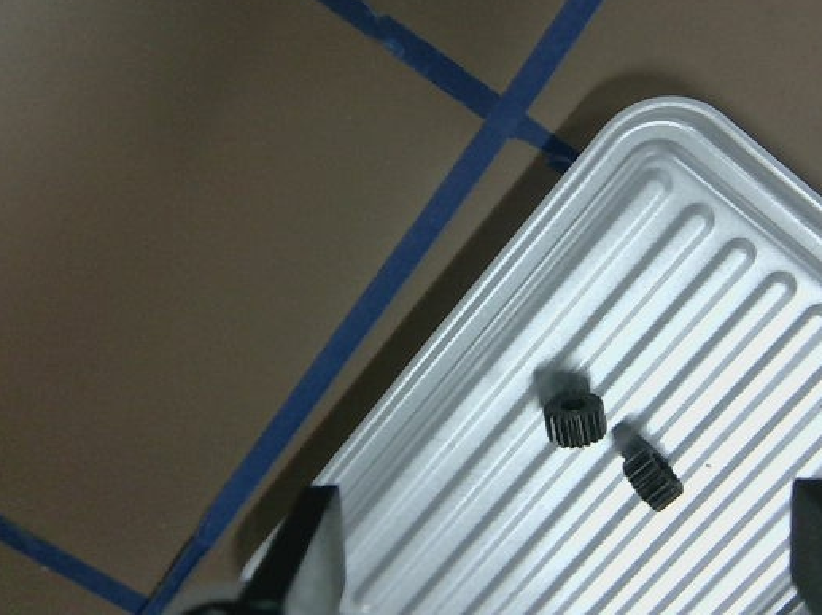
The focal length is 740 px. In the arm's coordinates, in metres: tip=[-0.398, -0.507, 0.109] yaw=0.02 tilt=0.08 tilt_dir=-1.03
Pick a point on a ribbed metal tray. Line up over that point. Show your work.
Ribbed metal tray: at (738, 324)
Where the gripper would land: (528, 338)
Gap right in the picture ≈ 0.077 m
Gap up in the picture ≈ 0.002 m
Picture right, in the arm's axes = (cos(yaw), sin(yaw)) = (cos(0.02), sin(0.02)) = (1.000, 0.020)
Picture up, in the arm's axes = (-sin(yaw), cos(yaw)) = (-0.020, 1.000)
Move = gap right · picture right + gap up · picture up = 0.077 · (1.000, 0.020) + 0.002 · (-0.020, 1.000) = (0.077, 0.004) m
New position = tip + move = (-0.398, -0.507) + (0.077, 0.004) = (-0.321, -0.503) m
Distance to move = √(0.077² + 0.004²) = 0.077 m
Lined up before the move (within 0.02 m)? 0.077 ≥ 0.02, so no
